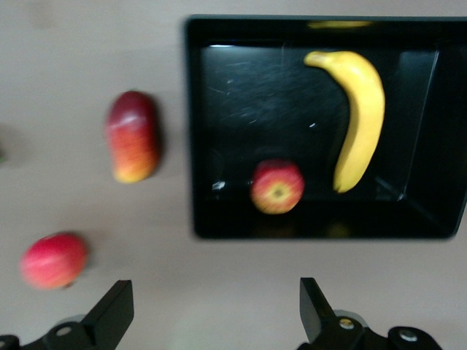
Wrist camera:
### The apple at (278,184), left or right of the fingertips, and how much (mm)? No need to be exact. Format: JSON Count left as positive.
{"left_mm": -63}

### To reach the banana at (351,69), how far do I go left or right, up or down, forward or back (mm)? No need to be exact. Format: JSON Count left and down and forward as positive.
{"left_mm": -147, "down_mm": -176, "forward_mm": 185}

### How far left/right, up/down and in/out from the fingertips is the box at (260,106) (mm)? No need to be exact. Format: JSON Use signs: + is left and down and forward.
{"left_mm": -43, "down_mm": -140, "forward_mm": 230}

